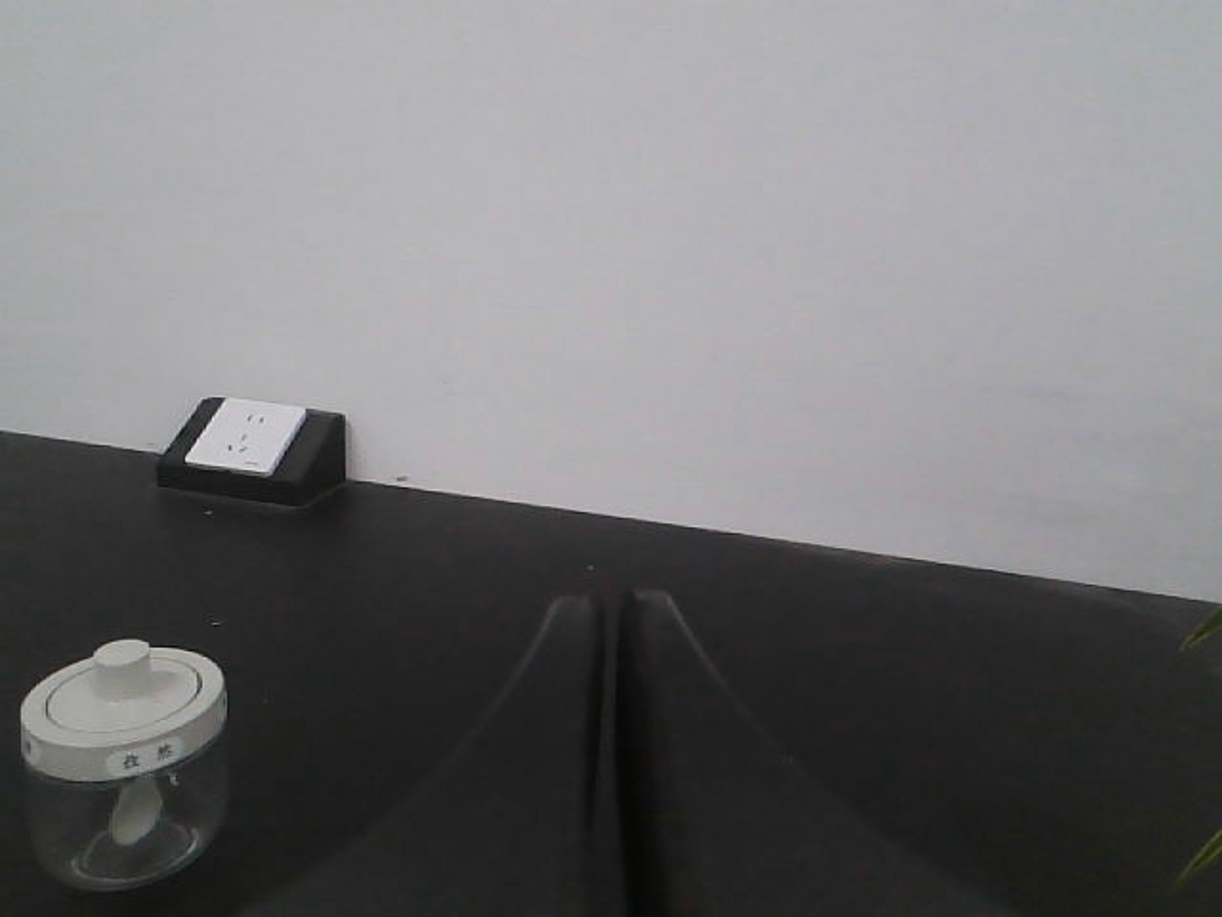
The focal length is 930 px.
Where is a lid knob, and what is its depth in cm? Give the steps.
Pixel: (121, 663)
Endpoints: (120, 641), (126, 698)
Apparent size = sqrt((126 - 120)**2 + (698 - 641)**2) = 57 px
Real size ~ 2.6 cm
Distance = focal length * real size / apparent size = 930 * 2.6 / 57 = 42.4 cm
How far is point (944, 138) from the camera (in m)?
0.764
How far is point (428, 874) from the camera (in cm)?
6.1
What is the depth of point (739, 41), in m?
0.766
